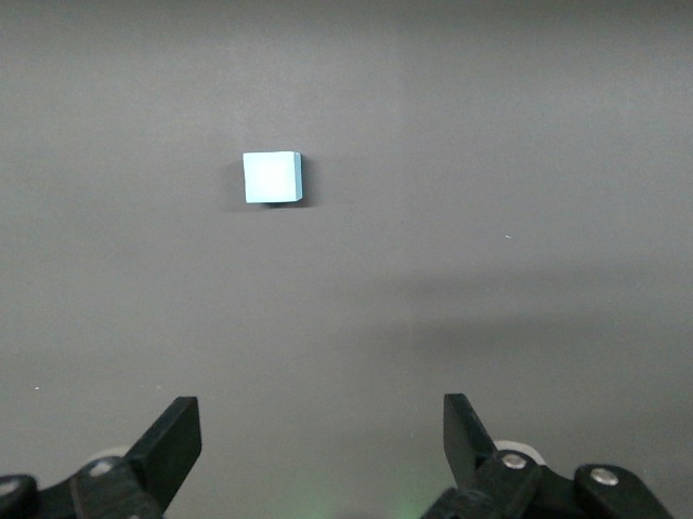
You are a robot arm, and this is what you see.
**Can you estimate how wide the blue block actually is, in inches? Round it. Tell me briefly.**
Best guess: 3 inches.

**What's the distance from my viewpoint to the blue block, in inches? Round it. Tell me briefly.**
About 20 inches.

